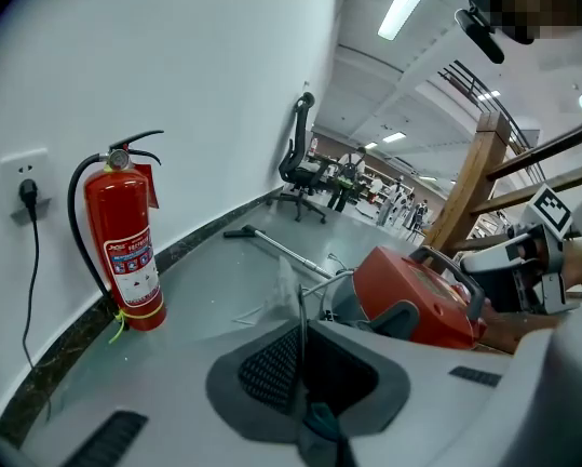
* **depth to the point at (398, 317):** 121 mm
* **the point at (275, 119) depth from viewpoint:** 1070 mm
* **Distance (the point at (235, 315), the point at (389, 125)):** 4979 mm
